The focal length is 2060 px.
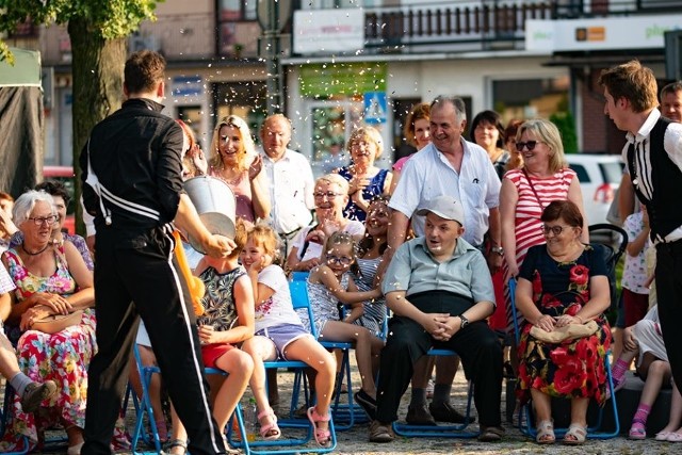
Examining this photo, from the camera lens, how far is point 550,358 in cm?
1236

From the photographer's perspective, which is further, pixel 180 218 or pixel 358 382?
pixel 358 382

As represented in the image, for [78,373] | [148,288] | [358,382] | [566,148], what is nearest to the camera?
[148,288]

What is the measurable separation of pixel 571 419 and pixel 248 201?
3284 mm

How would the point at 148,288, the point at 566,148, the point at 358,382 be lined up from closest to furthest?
the point at 148,288
the point at 358,382
the point at 566,148

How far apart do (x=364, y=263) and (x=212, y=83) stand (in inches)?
1532

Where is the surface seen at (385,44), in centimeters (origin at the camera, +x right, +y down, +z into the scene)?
(119, -493, 5532)

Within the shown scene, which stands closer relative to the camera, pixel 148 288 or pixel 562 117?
pixel 148 288

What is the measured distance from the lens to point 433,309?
1291 cm

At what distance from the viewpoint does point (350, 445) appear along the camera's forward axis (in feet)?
40.6

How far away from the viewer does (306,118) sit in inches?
2143

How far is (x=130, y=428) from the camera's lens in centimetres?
1324

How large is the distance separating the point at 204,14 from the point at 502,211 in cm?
4677

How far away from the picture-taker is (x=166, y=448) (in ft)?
39.2

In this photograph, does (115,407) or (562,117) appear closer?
(115,407)

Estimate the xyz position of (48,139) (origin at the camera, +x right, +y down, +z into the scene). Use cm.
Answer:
(-856, -259, 6025)

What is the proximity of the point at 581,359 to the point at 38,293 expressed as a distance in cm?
327

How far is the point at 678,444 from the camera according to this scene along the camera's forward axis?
12245mm

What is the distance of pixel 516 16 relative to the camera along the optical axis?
54.2 meters

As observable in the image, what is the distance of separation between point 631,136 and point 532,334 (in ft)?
6.63

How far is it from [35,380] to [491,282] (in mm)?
2988

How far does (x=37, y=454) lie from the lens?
1209 cm

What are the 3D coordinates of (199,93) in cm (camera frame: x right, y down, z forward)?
(-409, -389, 5956)
